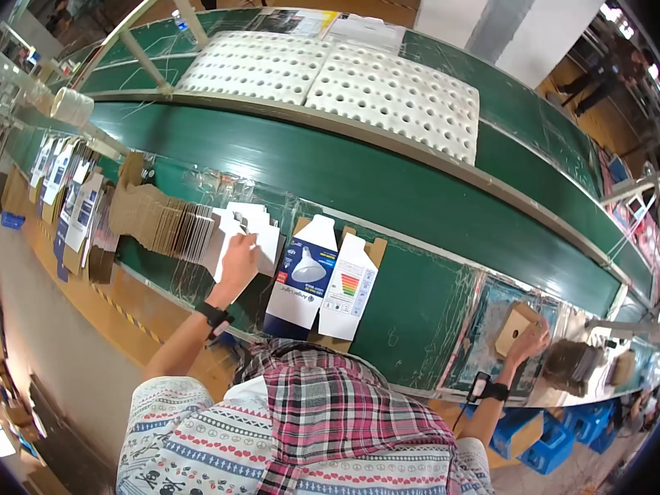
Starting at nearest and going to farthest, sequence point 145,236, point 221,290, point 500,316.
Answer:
point 221,290
point 145,236
point 500,316

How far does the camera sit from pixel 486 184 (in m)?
0.622

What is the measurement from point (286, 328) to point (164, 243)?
0.367m

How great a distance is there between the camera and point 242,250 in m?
0.486

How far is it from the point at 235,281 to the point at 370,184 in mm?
426

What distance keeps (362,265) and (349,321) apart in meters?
0.145

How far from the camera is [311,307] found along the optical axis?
597mm

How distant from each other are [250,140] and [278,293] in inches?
17.99

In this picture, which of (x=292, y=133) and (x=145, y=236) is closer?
(x=145, y=236)

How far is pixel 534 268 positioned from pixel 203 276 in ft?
3.441

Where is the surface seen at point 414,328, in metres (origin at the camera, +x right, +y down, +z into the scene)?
(0.230, 0.218, 0.637)

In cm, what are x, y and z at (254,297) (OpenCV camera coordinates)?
(-19.9, 13.3, 64.4)

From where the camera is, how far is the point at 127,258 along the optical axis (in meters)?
0.655

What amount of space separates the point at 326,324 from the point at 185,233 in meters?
0.403

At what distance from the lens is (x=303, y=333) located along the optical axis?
600 millimetres

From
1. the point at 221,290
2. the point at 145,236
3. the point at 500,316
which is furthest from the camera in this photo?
the point at 500,316

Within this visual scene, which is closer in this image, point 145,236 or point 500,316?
point 145,236

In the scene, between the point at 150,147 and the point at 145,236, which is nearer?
the point at 145,236

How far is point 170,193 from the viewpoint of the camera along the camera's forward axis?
26.97 inches

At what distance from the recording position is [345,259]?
24.22 inches

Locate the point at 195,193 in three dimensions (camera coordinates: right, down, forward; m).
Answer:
(-0.402, -0.160, 0.675)

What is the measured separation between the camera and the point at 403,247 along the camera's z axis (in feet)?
2.164

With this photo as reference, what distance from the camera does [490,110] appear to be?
0.725 meters
